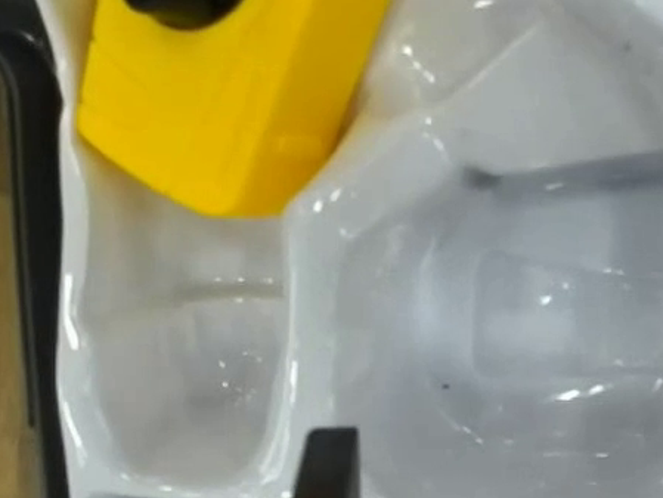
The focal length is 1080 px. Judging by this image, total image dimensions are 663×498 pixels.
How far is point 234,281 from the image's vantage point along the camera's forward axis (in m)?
0.198

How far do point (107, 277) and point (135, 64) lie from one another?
0.036 metres

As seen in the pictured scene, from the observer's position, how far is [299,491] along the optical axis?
0.443 ft

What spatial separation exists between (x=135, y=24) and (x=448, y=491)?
0.089 m

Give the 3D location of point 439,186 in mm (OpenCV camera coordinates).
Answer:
(17, -10, 171)

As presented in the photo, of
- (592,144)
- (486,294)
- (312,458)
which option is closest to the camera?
(312,458)

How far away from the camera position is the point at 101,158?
186 millimetres

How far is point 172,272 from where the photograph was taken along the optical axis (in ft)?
0.635

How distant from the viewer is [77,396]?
0.187 meters

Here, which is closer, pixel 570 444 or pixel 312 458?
pixel 312 458

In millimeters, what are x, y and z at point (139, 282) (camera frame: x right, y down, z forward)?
(-32, 6, 191)

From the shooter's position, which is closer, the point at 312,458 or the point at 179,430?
the point at 312,458

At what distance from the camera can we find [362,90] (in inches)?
7.02

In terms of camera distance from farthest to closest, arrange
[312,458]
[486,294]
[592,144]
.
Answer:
[486,294], [592,144], [312,458]

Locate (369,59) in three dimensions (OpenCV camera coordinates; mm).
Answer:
(7, -30, 179)

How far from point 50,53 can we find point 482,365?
89mm

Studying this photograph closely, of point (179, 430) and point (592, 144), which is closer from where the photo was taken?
point (592, 144)

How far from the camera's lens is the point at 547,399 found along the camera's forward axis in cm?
18.4

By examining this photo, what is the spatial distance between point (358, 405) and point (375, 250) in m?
0.025

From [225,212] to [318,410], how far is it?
0.034m

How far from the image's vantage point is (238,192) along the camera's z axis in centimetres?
17.1

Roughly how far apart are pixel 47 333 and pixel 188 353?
2.4 centimetres

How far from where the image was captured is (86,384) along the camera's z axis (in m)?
0.186
